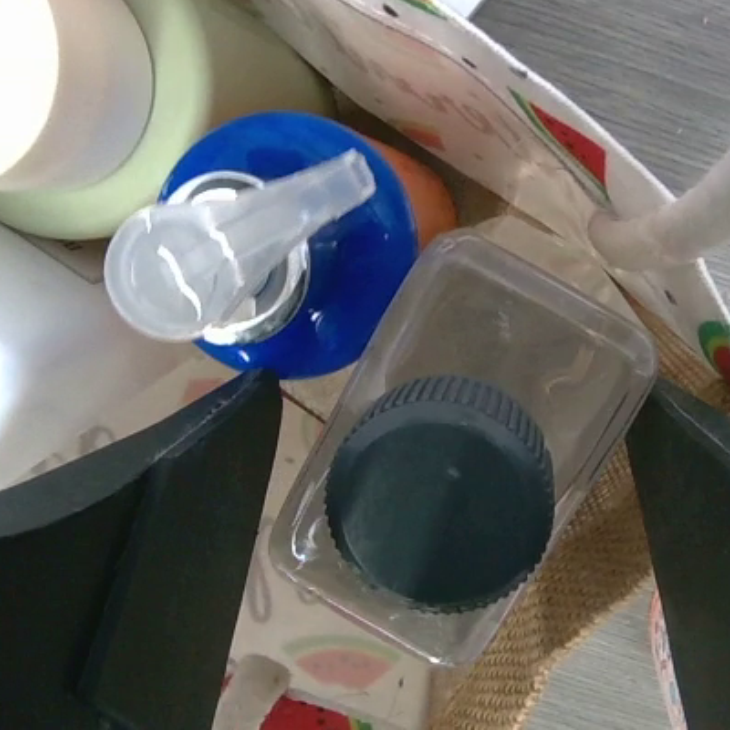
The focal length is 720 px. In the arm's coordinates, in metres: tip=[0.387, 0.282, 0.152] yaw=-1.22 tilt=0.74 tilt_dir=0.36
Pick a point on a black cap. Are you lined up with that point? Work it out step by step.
Black cap: at (442, 475)
Where the gripper would land, going straight down: (448, 386)
Gap right in the image ≈ 0.001 m
Gap up in the image ≈ -0.001 m
Image right, in the arm's axes = (cos(yaw), sin(yaw)) = (cos(-1.22), sin(-1.22)) = (0.344, -0.939)
Image up, in the arm's axes = (-sin(yaw), cos(yaw)) = (0.939, 0.344)
Move = gap right × image right + gap up × image up = 0.001 × (0.344, -0.939) + (-0.001) × (0.939, 0.344) = (-0.001, -0.001) m
New position = tip + move = (0.387, 0.282) + (-0.001, -0.001) = (0.386, 0.281) m
Distance to move = √((-0.001)² + (-0.001)²) = 0.001 m
Lined up (within 0.02 m)? 0.001 < 0.02, so yes
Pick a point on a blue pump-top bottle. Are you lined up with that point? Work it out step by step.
Blue pump-top bottle: at (276, 247)
Where the gripper would land, going straight down: (448, 386)
Gap right in the image ≈ -0.027 m
Gap up in the image ≈ 0.031 m
Image right, in the arm's axes = (cos(yaw), sin(yaw)) = (cos(-1.22), sin(-1.22)) = (0.344, -0.939)
Image up, in the arm's axes = (-sin(yaw), cos(yaw)) = (0.939, 0.344)
Move = gap right × image right + gap up × image up = -0.027 × (0.344, -0.939) + 0.031 × (0.939, 0.344) = (0.020, 0.036) m
New position = tip + move = (0.387, 0.282) + (0.020, 0.036) = (0.407, 0.318) m
Distance to move = √(0.020² + 0.036²) = 0.041 m
Lined up (within 0.02 m)? 0.041 ≥ 0.02, so no
